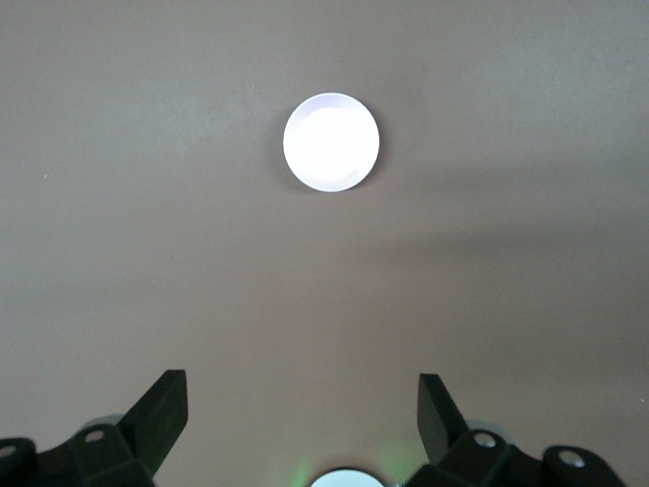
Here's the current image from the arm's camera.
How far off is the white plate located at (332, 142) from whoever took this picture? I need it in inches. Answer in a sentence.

It's about 20.6 inches away.

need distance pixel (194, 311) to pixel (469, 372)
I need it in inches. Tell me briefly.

Close to 17.3 inches.

